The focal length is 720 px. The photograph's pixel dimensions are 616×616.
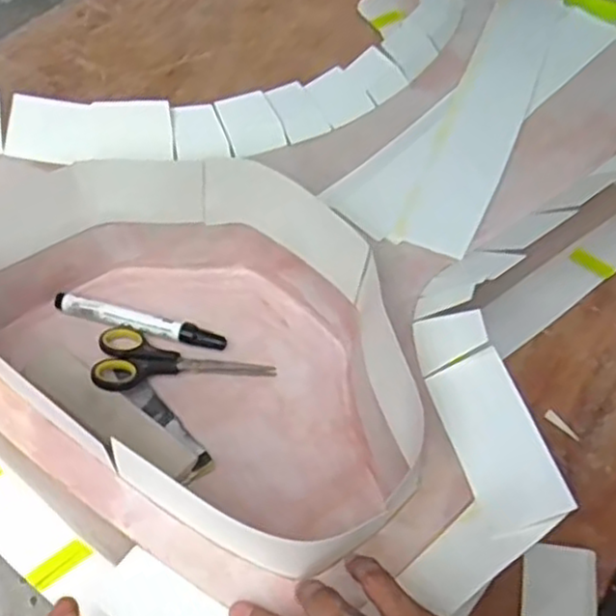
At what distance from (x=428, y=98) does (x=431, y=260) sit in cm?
17.7

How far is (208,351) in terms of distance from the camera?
0.571 m

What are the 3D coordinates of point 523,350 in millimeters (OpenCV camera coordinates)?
(191, 40, 658)

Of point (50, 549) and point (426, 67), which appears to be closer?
point (50, 549)

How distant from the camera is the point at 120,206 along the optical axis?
55.6 centimetres

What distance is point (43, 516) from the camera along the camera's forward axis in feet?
1.755

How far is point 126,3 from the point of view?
96.2cm

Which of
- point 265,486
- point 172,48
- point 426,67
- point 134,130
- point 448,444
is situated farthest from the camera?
point 172,48

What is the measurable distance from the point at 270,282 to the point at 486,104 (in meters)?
0.235

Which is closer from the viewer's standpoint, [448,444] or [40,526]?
[448,444]

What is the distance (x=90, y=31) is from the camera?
90.6cm

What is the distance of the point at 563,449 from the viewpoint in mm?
611

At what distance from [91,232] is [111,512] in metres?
0.261

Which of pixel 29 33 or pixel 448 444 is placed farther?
pixel 29 33

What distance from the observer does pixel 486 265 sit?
0.523 metres

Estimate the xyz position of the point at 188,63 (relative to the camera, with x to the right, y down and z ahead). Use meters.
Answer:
(-0.148, -0.297, 0.893)

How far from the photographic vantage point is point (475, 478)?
443 millimetres

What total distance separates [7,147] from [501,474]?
44.9 cm

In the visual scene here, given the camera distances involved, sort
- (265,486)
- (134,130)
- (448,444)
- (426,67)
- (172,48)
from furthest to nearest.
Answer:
1. (172,48)
2. (426,67)
3. (134,130)
4. (265,486)
5. (448,444)

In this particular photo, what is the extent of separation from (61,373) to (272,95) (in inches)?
11.33

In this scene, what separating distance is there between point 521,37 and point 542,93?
0.072 m

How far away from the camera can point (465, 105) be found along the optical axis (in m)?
0.634

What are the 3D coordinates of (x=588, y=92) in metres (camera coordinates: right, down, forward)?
(0.247, -0.190, 0.674)
